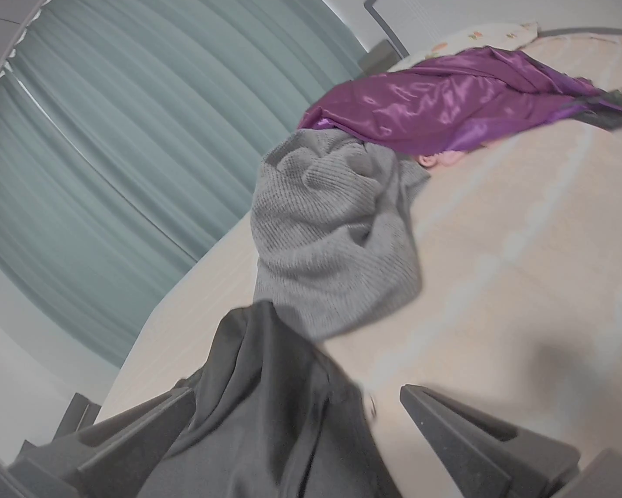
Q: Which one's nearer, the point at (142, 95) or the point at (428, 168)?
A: point at (428, 168)
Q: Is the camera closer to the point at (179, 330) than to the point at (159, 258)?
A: Yes.
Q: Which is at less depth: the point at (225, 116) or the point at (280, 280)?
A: point at (280, 280)
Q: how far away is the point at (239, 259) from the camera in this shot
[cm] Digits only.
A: 49.9
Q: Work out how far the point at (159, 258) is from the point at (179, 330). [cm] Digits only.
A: 120.0
